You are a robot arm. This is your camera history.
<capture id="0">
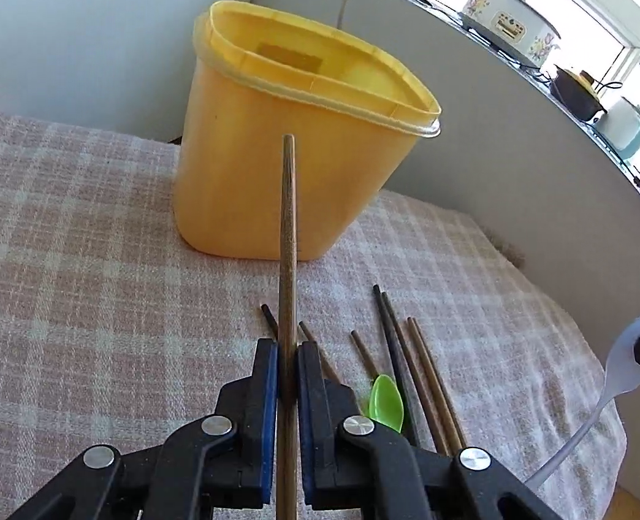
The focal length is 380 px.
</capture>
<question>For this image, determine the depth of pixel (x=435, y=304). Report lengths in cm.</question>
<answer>31.5 centimetres</answer>
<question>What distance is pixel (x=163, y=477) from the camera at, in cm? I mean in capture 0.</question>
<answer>5.9 centimetres</answer>
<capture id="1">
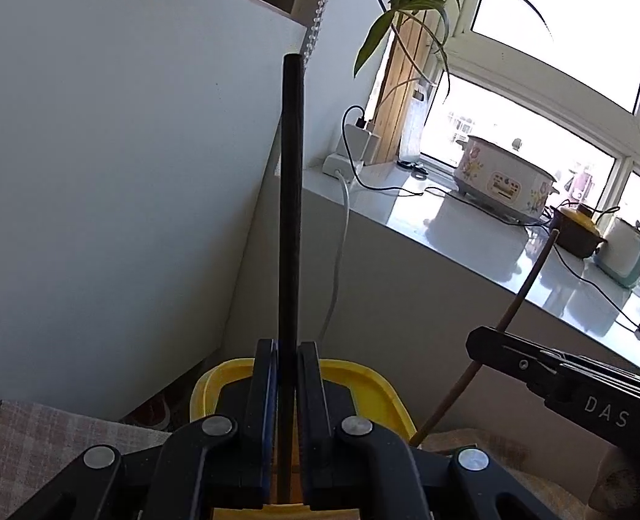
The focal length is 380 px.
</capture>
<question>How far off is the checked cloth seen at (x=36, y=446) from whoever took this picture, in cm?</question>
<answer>22.7 centimetres</answer>
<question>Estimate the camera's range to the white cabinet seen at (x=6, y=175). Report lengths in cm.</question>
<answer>17.2 centimetres</answer>
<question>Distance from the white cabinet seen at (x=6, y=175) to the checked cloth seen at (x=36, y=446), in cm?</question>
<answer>22.8 centimetres</answer>
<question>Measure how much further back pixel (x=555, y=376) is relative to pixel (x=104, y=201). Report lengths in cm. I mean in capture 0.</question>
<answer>9.3 centimetres</answer>
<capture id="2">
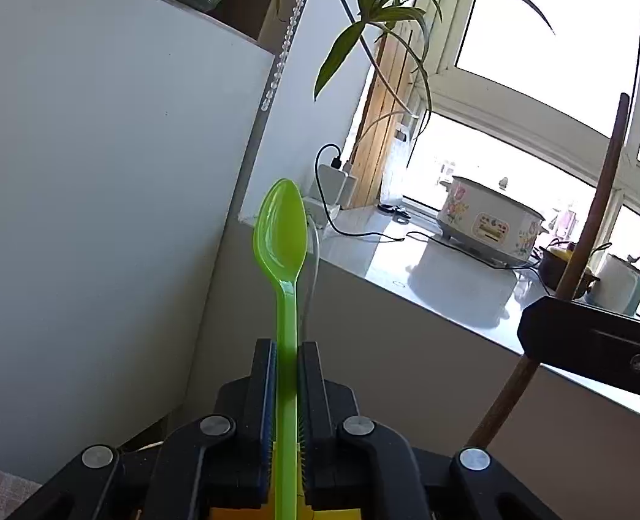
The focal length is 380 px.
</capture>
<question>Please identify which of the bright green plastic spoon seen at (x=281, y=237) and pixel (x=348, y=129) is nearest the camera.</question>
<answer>the bright green plastic spoon seen at (x=281, y=237)</answer>
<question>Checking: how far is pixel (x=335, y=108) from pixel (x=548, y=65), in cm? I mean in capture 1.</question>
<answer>81.5 centimetres</answer>
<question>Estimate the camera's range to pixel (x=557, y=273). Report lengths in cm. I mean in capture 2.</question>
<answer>81.5 centimetres</answer>
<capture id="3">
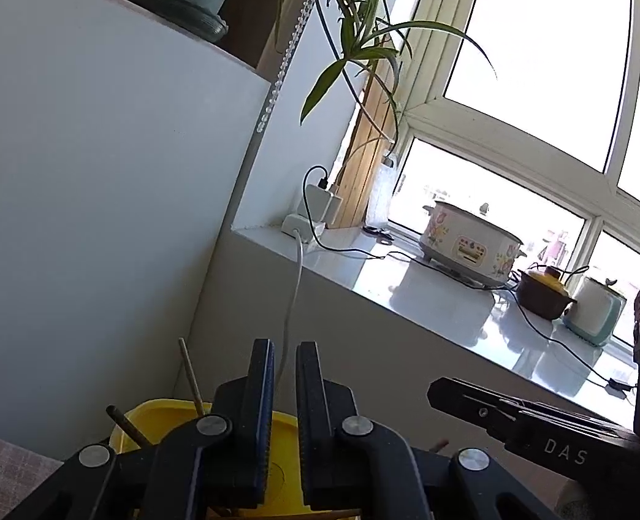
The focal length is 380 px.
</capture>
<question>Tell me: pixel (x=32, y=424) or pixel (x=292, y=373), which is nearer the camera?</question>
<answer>pixel (x=32, y=424)</answer>
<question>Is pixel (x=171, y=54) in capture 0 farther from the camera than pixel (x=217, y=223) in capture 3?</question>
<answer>no</answer>
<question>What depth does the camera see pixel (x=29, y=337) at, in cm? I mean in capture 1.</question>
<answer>24.2 centimetres</answer>
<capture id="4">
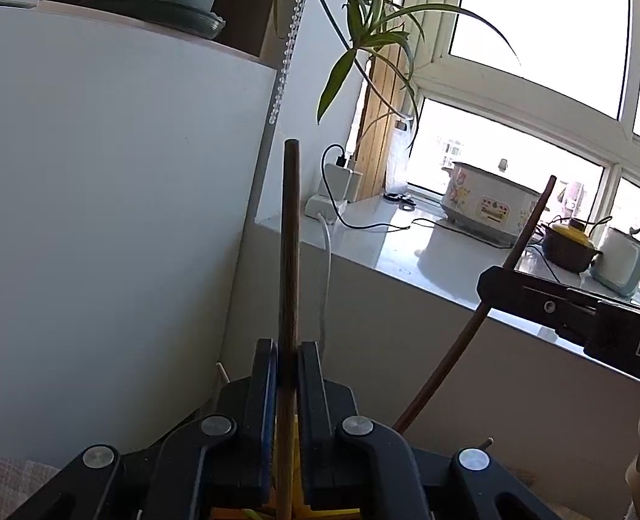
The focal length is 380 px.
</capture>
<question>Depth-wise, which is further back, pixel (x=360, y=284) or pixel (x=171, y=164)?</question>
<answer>pixel (x=360, y=284)</answer>
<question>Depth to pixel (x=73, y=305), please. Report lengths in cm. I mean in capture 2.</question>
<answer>26.7 centimetres</answer>
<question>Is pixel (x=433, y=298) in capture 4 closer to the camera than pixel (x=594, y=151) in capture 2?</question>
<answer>yes</answer>
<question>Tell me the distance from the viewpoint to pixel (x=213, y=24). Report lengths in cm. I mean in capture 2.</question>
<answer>27.2 centimetres</answer>
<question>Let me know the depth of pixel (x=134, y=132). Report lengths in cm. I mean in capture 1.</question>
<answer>26.0 centimetres</answer>
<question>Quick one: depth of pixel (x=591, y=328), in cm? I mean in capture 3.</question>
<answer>79.7 centimetres</answer>
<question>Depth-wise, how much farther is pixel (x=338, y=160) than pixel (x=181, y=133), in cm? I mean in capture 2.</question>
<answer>26.5 centimetres</answer>
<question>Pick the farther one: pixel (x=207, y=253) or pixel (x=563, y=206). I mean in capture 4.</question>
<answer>pixel (x=563, y=206)</answer>
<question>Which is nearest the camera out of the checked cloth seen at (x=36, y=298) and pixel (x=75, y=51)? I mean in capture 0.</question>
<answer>the checked cloth seen at (x=36, y=298)</answer>
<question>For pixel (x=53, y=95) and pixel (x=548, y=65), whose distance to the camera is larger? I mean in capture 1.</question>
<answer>pixel (x=548, y=65)</answer>
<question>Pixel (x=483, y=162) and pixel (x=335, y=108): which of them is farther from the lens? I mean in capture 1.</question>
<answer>pixel (x=483, y=162)</answer>
